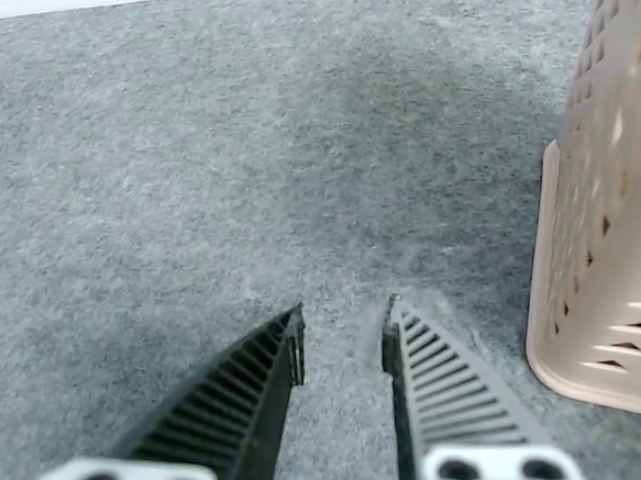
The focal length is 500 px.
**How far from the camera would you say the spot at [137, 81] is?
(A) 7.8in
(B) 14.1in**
(B) 14.1in

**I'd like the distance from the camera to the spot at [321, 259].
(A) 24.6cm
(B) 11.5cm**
(A) 24.6cm

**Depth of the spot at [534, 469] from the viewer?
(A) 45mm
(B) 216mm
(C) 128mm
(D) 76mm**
(D) 76mm

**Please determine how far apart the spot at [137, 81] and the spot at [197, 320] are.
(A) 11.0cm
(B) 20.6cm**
(B) 20.6cm

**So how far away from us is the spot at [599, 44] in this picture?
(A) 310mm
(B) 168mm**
(B) 168mm

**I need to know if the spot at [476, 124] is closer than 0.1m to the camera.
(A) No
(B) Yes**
(A) No

